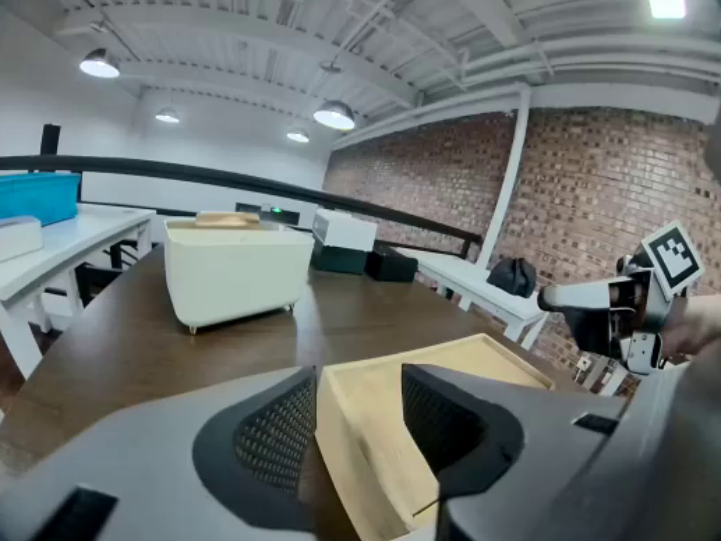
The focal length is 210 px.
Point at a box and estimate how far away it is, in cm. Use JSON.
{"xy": [385, 265], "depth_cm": 61.8}
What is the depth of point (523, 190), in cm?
161.7
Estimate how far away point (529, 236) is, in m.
1.557
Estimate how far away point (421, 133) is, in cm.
287.3
